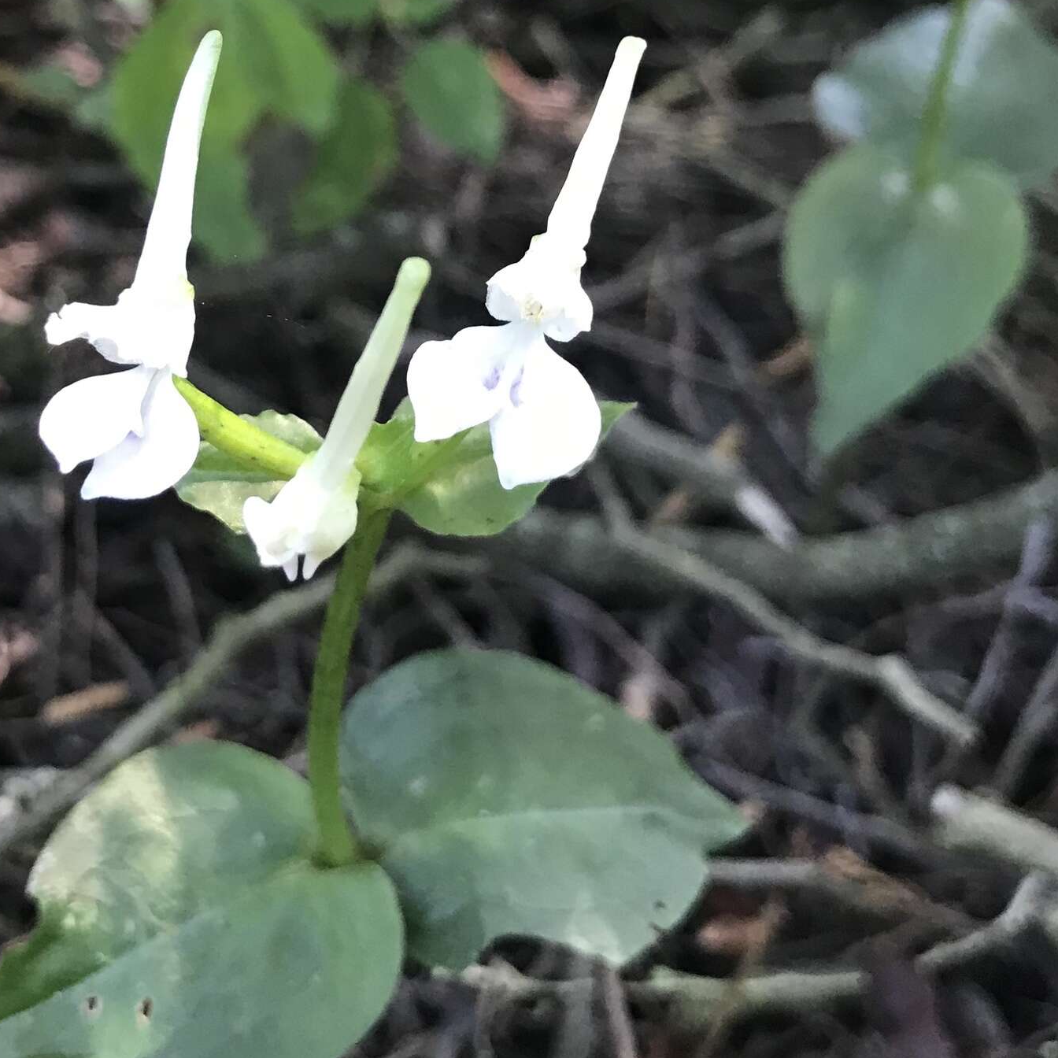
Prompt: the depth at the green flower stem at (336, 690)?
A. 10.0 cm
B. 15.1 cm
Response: B.

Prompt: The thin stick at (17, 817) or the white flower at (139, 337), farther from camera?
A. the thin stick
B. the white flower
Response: A.

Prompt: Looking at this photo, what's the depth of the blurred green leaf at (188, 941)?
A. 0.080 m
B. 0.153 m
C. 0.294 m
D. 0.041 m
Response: B.

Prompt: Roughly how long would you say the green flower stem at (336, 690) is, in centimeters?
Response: 2.8 cm.

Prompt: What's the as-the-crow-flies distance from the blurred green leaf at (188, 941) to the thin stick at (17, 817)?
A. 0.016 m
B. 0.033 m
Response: B.

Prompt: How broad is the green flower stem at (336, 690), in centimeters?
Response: 0.3 cm.

